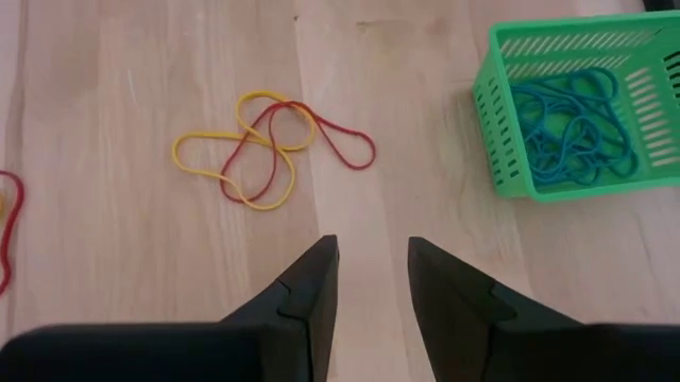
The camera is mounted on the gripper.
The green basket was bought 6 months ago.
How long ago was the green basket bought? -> 6 months ago
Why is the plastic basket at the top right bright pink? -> The basket isn't pink; it is green.
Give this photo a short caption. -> Gripper above colorful cords and basket
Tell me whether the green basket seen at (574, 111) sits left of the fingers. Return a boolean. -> false
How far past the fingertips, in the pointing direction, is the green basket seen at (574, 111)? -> Around 17 cm to go.
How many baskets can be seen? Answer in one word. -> One
